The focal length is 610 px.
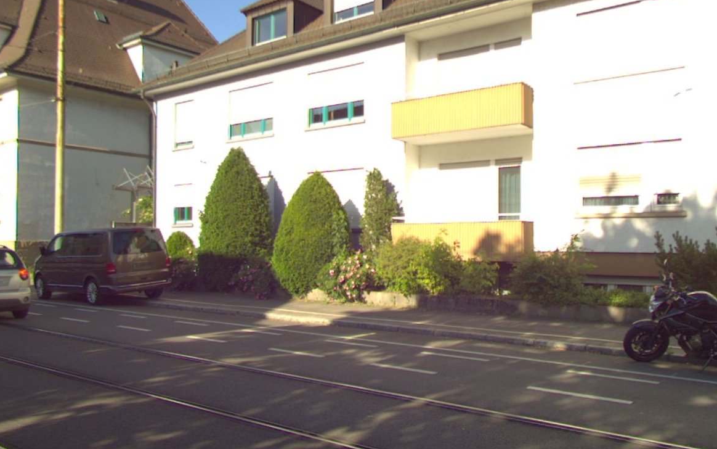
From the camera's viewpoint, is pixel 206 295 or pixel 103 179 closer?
pixel 206 295

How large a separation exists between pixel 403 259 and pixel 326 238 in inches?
105

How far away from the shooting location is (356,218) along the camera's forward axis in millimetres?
17643

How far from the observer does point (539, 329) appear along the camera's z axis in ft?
35.4

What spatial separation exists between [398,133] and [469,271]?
415 centimetres

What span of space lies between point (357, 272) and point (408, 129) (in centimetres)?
388

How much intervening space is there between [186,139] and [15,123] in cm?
962

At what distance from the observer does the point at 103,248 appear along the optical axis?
1567 cm

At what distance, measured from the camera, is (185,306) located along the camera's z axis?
15.3 metres

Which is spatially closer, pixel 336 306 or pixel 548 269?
pixel 548 269

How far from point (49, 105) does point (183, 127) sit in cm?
919

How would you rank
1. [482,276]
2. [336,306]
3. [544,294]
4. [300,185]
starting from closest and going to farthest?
1. [544,294]
2. [482,276]
3. [336,306]
4. [300,185]

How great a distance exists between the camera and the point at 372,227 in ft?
51.7

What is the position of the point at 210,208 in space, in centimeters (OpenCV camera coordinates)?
(-430, -44, 1800)

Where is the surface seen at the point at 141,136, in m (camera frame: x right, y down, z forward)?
(-10.98, -4.32, 31.52)

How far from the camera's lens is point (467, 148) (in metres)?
16.1

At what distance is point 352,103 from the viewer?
707 inches

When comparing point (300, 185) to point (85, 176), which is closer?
point (300, 185)

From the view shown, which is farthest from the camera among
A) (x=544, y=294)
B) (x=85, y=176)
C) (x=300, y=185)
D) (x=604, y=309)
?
(x=85, y=176)

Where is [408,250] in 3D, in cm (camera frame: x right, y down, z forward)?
(116, 58, 1425)

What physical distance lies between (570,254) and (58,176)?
2404 cm

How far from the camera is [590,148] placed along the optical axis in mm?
13542

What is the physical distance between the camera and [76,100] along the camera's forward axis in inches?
1136
